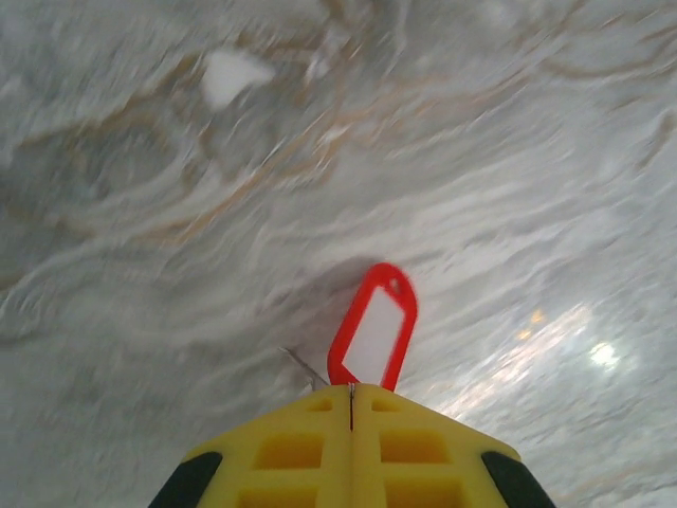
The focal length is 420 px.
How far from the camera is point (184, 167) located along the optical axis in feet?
0.421

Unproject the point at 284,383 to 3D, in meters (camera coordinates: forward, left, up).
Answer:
(0.129, 0.019, -0.040)

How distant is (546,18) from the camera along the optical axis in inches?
5.62

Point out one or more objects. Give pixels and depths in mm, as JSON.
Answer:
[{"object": "marbled grey table", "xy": [508, 159], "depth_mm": 139}]

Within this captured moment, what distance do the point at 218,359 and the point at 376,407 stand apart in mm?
65

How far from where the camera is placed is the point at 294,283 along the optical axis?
0.131 meters

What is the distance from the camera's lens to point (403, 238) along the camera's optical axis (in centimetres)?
13.5

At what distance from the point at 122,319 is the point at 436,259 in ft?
0.327

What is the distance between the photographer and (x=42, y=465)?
121mm

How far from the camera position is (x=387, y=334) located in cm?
12.5

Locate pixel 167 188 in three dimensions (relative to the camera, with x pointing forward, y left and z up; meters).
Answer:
(0.128, 0.054, 0.020)

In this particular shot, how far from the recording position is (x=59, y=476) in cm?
12.1

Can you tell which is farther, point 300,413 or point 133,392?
point 133,392

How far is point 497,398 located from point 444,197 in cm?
6.9

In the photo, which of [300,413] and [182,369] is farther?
[182,369]

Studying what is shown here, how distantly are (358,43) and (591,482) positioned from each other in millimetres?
166

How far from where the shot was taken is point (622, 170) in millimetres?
143
